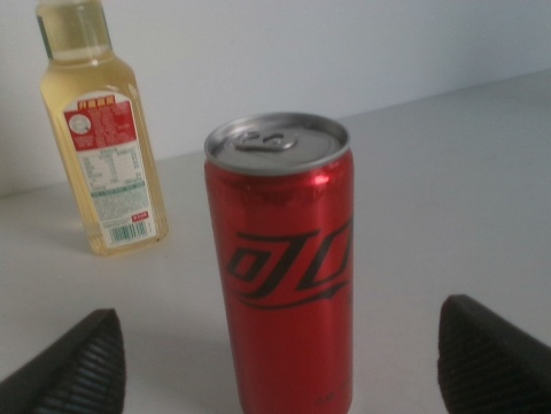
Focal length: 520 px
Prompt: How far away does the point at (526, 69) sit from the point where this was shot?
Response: Approximately 66.8 cm.

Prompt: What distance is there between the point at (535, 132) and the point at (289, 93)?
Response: Straight line: 25.1 cm.

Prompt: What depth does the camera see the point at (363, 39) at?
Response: Roughly 56.4 cm from the viewpoint.

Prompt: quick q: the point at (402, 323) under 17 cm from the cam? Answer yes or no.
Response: No.

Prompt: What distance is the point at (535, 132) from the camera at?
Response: It's about 52.2 cm away.

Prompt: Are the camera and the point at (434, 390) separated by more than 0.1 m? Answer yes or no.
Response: Yes.

